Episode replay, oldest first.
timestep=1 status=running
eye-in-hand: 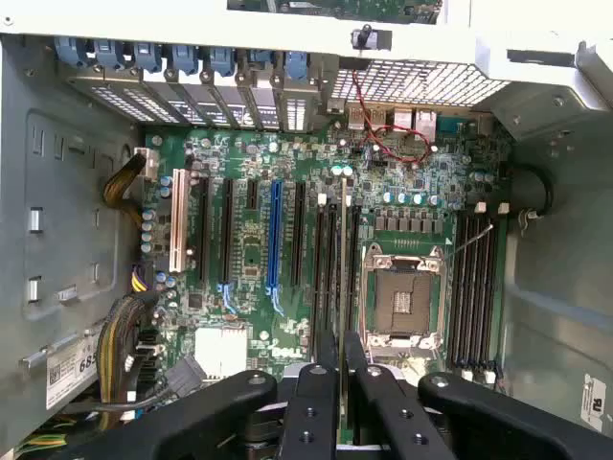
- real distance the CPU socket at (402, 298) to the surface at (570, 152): 16.7 centimeters
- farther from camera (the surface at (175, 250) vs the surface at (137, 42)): The surface at (175, 250)
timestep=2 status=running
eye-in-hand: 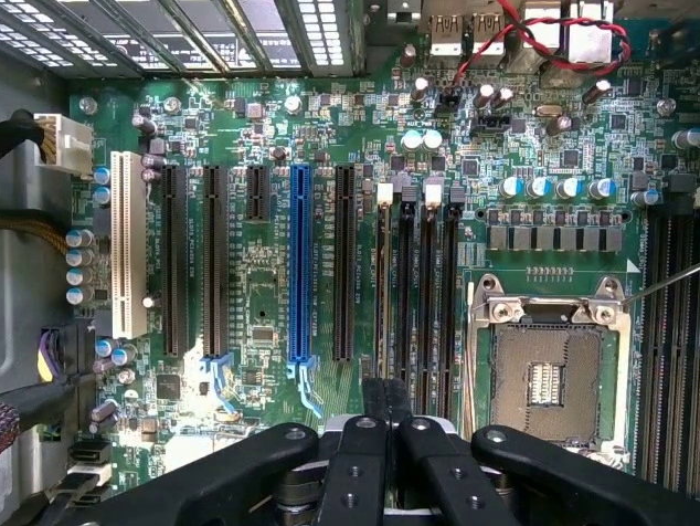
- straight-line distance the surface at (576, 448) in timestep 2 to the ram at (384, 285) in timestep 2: 11.8 centimeters
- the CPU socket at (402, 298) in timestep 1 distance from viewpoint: 33.2 centimeters
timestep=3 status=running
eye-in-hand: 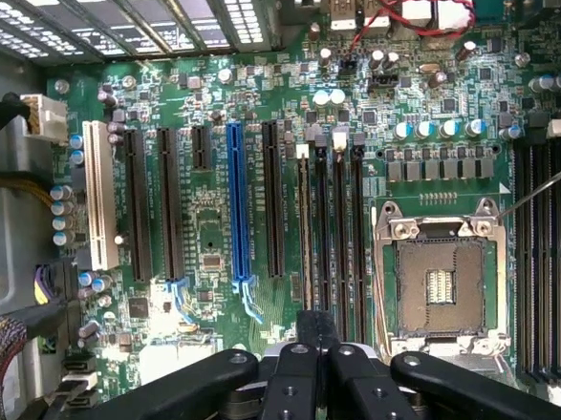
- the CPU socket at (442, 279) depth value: 21.7 centimeters
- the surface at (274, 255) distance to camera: 21.6 centimeters
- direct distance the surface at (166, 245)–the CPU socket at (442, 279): 16.2 centimeters
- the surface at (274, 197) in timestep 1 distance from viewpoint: 31.8 centimeters
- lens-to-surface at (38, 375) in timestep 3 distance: 22.4 centimeters
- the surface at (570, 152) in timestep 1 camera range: 26.4 centimeters
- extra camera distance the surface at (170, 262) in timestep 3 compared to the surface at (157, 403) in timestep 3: 13.8 centimeters
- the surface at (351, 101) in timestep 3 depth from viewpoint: 21.8 centimeters
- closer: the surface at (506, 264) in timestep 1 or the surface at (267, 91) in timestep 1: The surface at (267, 91) in timestep 1
